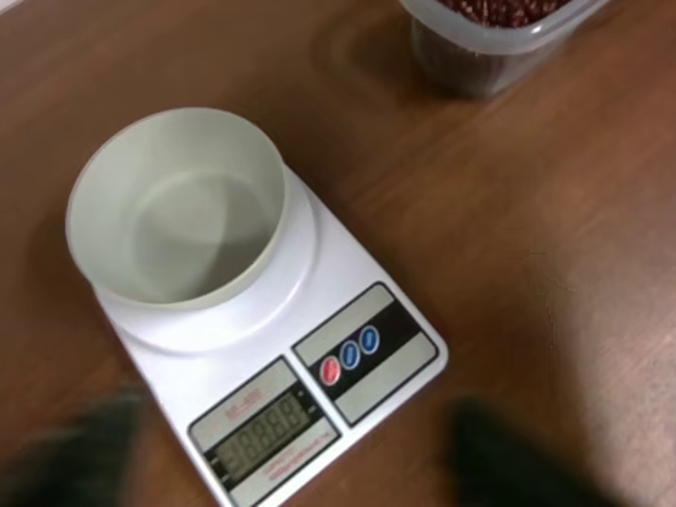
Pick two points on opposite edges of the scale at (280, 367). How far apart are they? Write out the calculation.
True span ≈ 21.7 cm
Edges: (103, 148), (351, 445)
Span in the image = √((351 - 103)² + (445 - 148)²) = 387 px
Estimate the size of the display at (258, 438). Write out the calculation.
True span ≈ 5.2 cm
Edges: (224, 465), (301, 406)
Span in the image = √((301 - 224)² + (465 - 406)²) = 97 px
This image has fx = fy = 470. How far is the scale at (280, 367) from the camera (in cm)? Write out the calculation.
Distance from the camera = focal length · true span / span in the image = 470 · 21.7 / 387 = 26.4 cm
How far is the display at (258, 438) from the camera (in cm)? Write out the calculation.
Distance from the camera = focal length · true span / span in the image = 470 · 5.2 / 97 = 25.2 cm
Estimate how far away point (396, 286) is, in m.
0.28
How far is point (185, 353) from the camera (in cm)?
26.8
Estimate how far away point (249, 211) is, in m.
0.29
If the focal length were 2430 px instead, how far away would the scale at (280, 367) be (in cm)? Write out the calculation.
Distance from the camera = focal length · true span / span in the image = 2430 · 21.7 / 387 = 136.3 cm
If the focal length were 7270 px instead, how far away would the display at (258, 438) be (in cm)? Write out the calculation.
Distance from the camera = focal length · true span / span in the image = 7270 · 5.2 / 97 = 389.7 cm
